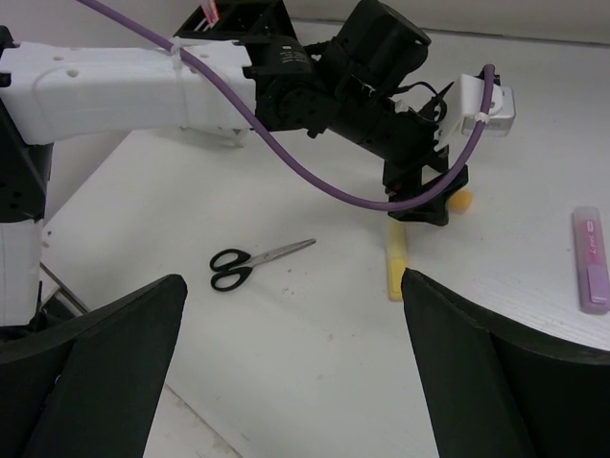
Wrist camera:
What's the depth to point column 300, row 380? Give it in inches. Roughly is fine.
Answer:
17 in
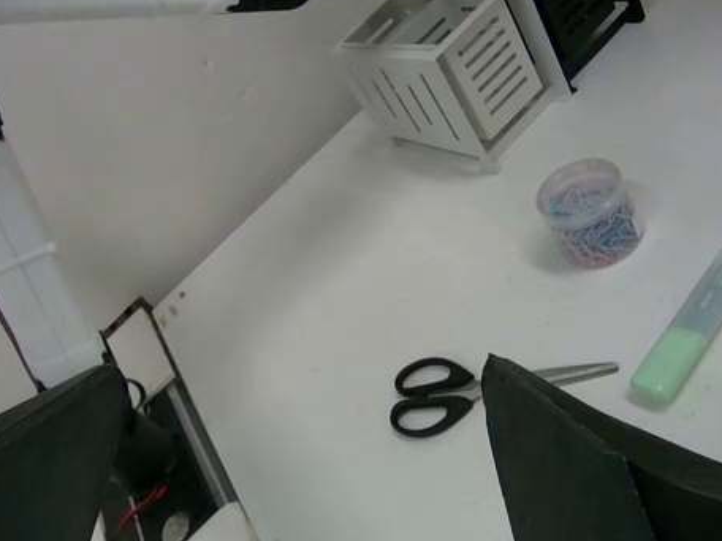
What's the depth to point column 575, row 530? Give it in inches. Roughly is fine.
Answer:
4 in
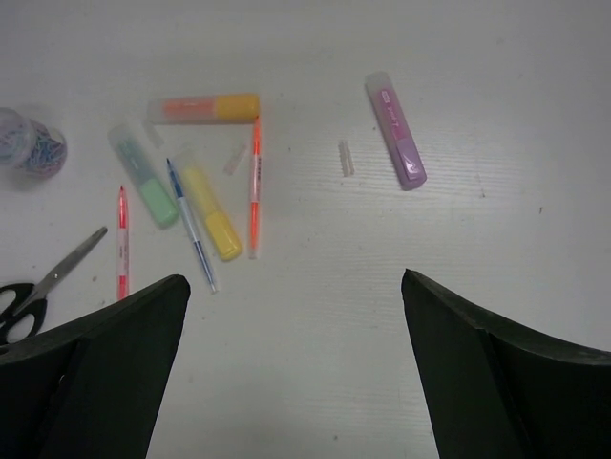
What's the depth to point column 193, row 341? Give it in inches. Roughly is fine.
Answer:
15 in
